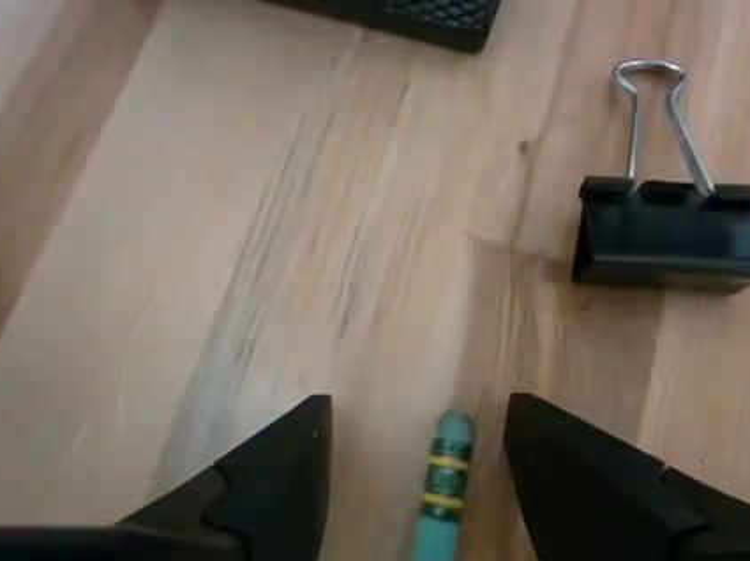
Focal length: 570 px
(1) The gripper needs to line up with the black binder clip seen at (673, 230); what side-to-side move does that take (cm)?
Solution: right 4.7
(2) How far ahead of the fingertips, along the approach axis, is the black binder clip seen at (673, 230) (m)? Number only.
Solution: 0.011
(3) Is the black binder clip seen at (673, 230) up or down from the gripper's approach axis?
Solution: up
